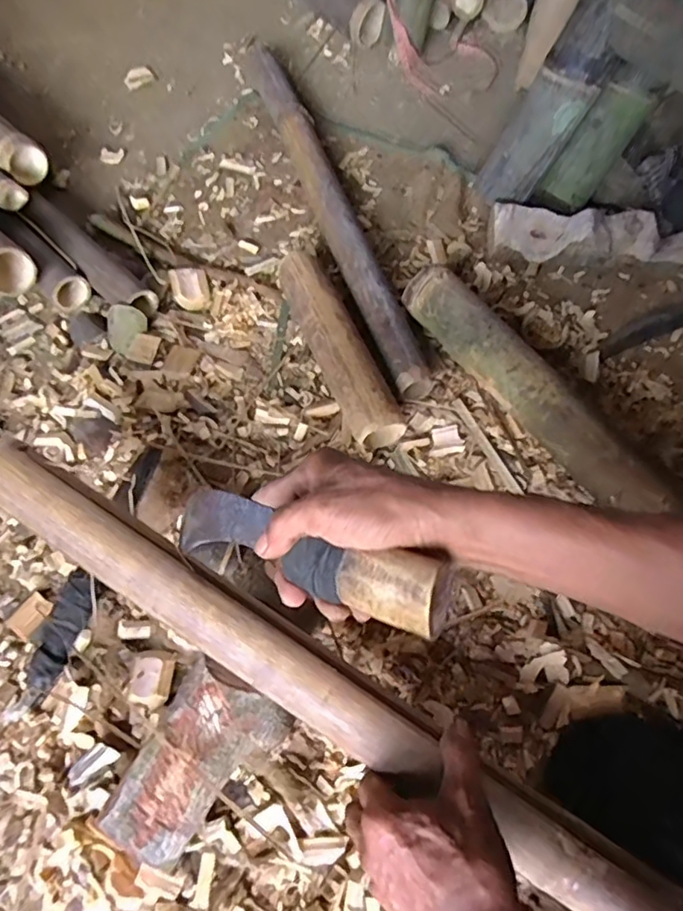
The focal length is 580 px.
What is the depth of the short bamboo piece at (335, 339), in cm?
65.7
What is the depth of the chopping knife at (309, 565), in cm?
39.3
